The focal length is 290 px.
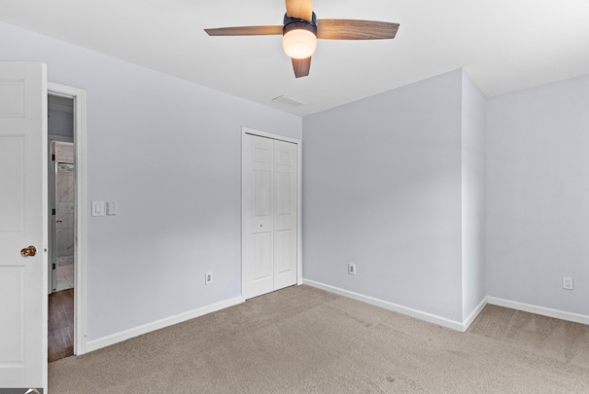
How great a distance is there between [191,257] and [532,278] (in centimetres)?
370

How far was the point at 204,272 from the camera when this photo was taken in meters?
3.12

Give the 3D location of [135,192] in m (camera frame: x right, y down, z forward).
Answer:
(-1.45, -0.04, 2.63)

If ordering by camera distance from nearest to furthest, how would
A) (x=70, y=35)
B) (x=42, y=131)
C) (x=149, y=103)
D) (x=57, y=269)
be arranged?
(x=42, y=131)
(x=70, y=35)
(x=149, y=103)
(x=57, y=269)

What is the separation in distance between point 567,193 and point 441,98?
1630mm

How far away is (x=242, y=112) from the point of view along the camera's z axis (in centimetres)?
351

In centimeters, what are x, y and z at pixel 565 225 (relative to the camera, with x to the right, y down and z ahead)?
(278, 29, 301)

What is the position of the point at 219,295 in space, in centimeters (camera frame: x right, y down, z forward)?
(-85, 111, 326)

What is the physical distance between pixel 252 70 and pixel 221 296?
242cm

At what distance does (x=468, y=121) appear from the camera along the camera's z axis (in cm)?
295

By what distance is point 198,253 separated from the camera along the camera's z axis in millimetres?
3074

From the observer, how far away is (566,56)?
2535 millimetres

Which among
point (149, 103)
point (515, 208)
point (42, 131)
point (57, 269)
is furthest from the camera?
point (57, 269)

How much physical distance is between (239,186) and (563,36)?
10.3 feet

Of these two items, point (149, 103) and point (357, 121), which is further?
point (357, 121)

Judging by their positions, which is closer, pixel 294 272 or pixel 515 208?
pixel 515 208

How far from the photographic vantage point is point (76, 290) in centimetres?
231

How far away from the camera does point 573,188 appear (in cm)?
296

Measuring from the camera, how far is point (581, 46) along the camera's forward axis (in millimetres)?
2365

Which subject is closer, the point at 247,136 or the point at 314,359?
the point at 314,359

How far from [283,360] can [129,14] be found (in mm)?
2704

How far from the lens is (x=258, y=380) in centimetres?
199

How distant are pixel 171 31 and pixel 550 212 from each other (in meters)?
3.98
